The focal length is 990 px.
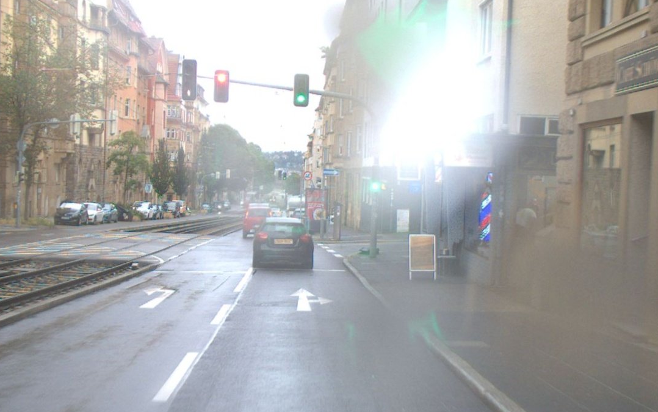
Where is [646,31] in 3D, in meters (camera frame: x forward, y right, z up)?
(12.86, 4.12, 2.16)

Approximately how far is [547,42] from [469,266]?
6.00 m

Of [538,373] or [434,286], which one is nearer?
[538,373]

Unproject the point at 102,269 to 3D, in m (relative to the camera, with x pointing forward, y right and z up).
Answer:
(28.79, -6.62, -1.77)

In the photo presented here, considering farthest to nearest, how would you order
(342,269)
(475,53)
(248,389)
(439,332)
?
(342,269) → (475,53) → (439,332) → (248,389)

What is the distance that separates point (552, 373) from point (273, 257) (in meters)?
18.6

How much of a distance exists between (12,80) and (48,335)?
44.4 meters

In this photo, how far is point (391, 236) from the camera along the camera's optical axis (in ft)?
155

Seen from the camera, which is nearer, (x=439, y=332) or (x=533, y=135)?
(x=439, y=332)

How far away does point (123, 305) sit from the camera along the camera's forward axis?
16.8 meters

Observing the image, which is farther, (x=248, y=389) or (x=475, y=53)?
(x=475, y=53)

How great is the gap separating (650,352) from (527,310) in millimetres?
5825

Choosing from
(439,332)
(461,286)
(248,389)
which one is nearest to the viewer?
(248,389)

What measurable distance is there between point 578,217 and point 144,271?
526 inches

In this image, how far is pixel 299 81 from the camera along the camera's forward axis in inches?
1300

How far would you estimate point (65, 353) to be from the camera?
10968 mm

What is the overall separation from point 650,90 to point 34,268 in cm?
2026

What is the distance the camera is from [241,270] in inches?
1083

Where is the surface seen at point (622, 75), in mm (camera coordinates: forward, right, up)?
(13640, 4045, 1713)

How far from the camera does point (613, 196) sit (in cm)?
1538

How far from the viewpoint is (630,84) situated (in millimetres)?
13175

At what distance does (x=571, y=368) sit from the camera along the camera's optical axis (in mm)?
9838

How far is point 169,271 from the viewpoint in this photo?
27549mm
